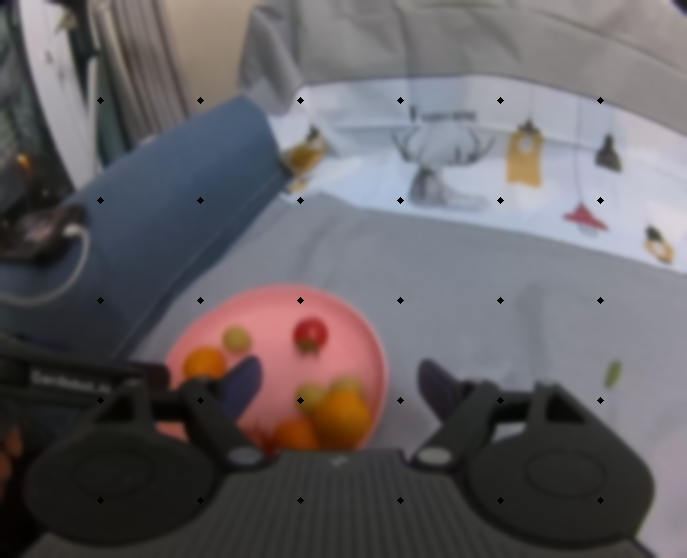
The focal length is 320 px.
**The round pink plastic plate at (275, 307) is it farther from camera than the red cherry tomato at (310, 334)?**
Yes

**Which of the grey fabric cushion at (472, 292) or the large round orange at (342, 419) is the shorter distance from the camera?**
The large round orange

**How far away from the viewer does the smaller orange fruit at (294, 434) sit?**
7.6 inches

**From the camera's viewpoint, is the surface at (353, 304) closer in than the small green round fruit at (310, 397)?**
No

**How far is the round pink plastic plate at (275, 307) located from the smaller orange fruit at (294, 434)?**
5.5 inches

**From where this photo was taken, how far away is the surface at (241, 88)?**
20.9 inches

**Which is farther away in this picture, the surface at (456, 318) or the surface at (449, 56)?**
The surface at (449, 56)

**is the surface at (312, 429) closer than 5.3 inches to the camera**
No

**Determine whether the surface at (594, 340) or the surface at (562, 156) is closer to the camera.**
The surface at (594, 340)

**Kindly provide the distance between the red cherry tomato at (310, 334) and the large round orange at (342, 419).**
3.4 inches

